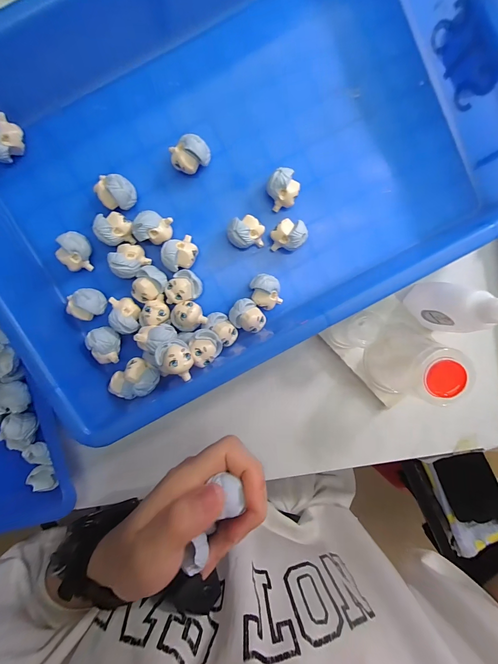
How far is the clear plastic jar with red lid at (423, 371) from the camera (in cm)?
23.1
